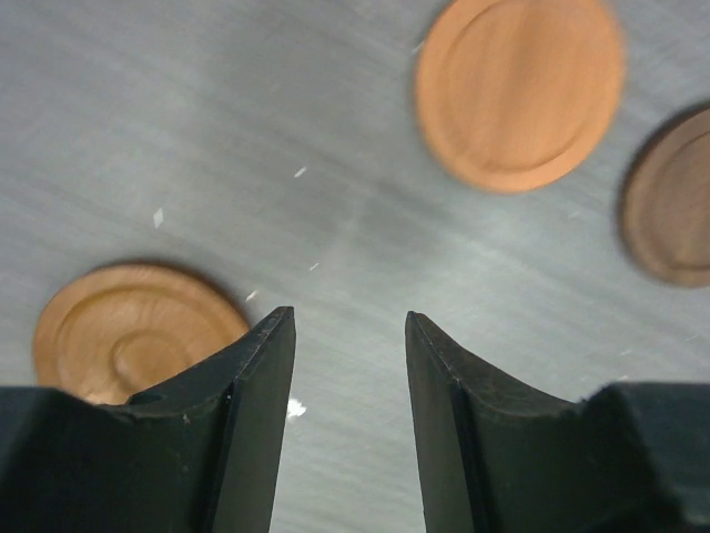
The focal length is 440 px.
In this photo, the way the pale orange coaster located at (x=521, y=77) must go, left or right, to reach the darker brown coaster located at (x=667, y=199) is right.
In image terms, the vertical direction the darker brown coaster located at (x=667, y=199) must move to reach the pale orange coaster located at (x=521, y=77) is up.
